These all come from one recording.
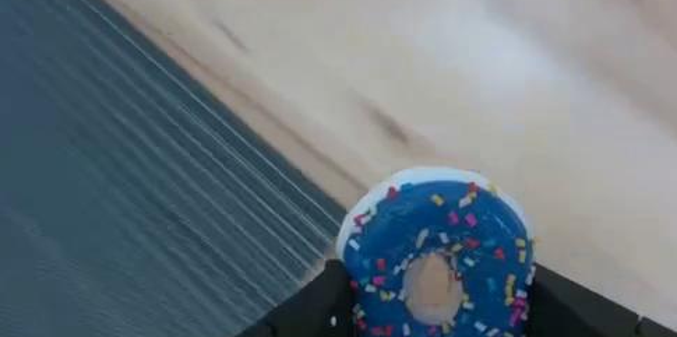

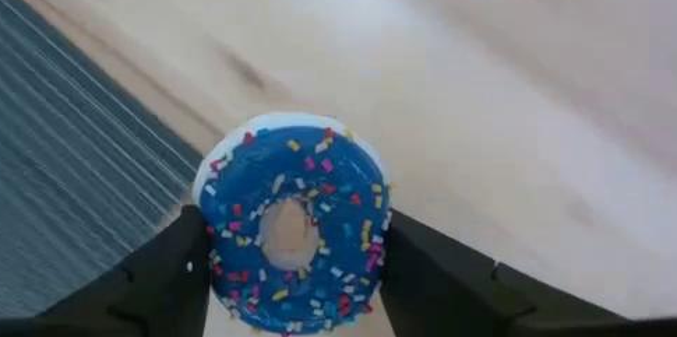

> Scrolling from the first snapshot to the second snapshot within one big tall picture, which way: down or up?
down
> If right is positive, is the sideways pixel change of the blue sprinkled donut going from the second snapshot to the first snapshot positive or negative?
positive
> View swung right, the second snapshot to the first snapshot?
no
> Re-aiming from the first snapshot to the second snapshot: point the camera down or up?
down
